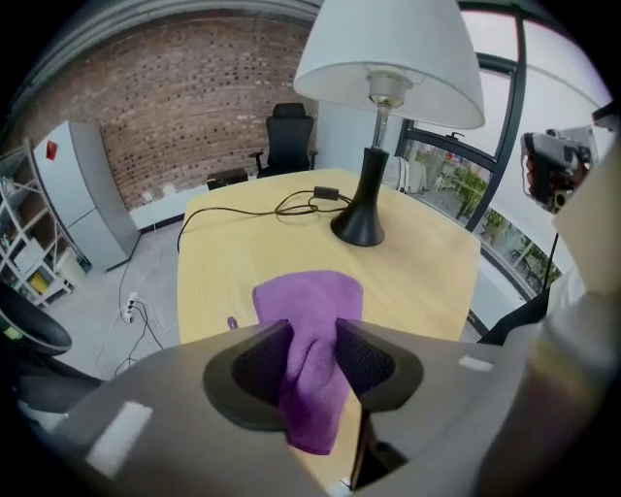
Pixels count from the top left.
The spot at <323, 127> lies at roughly 161.5 centimeters from the camera.
The segment joining the spot at <324, 196> and the spot at <323, 127> has a length of 195.2 centimeters.
Comparing how far the spot at <198, 149> and the spot at <186, 312> are from the camera, the nearer is the spot at <186, 312>.
Measured from the camera, the spot at <226, 281> is 16.5 centimeters away.
